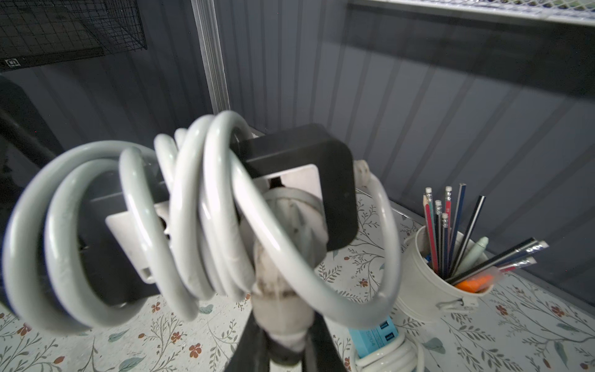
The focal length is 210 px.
Input: Pixel (355, 123) is how far from the camera?
Output: From the viewpoint of this photo, pixel (355, 123) is 48.2 cm away.
Input: When you look at this photo, can you tell me which of the two, pixel (305, 83) or pixel (429, 310), is positioned farther away from the camera that took it?
Output: Between pixel (305, 83) and pixel (429, 310), the greater distance from the camera belongs to pixel (305, 83).
Input: Taking depth into account, what's the distance between pixel (426, 149) and pixel (153, 312)?
Output: The 3D distance between pixel (426, 149) and pixel (153, 312) comes to 55.1 cm.
